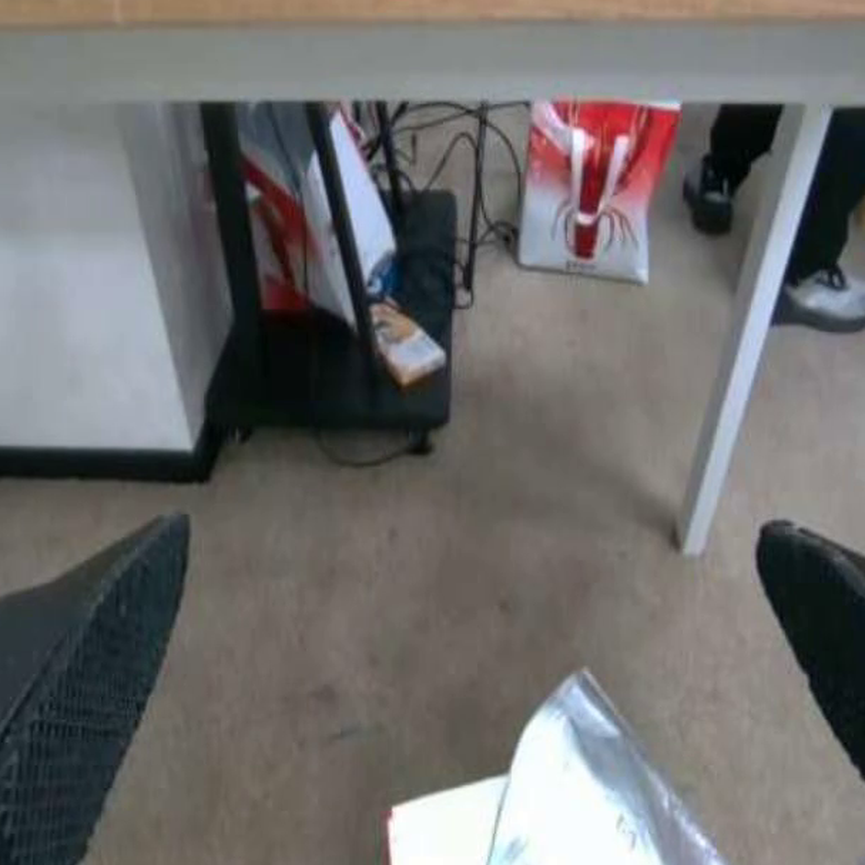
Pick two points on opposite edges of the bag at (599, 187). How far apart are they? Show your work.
Physical size ≈ 25.6 cm
Opposite edges: (526, 180), (652, 193)
Size in the image = √((652 − 526)² + (193 − 180)²) = 127 px
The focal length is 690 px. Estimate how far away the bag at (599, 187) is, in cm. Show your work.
Depth = focal length × physical size / size in the image = 690 × 25.6 / 127 = 139.1 cm
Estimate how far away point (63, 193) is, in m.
0.901
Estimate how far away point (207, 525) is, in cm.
108.9
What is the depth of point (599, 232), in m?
1.454
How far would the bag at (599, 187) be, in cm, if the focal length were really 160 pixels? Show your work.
Depth = focal length × physical size / size in the image = 160 × 25.6 / 127 = 32.3 cm
